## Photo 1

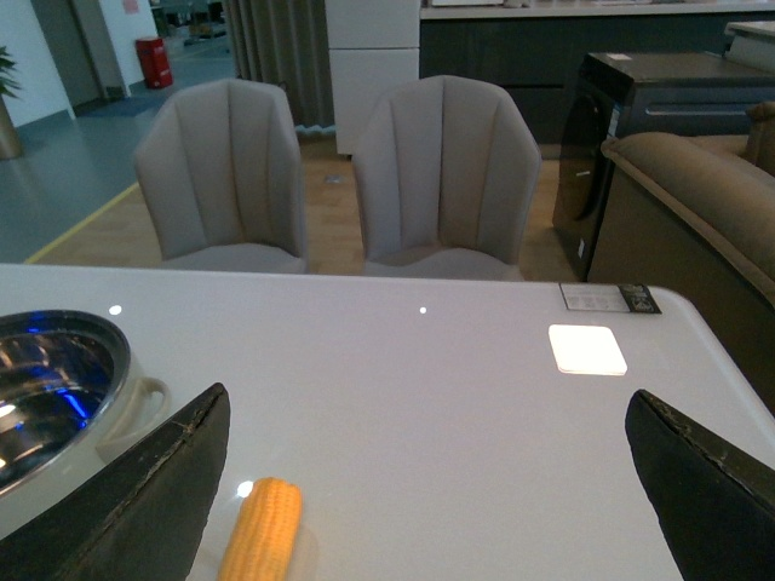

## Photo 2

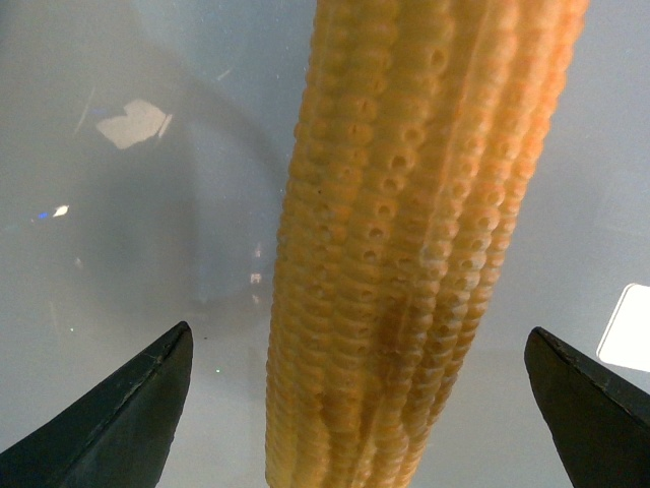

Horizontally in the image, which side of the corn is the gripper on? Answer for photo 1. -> right
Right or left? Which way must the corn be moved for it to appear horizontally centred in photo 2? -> left
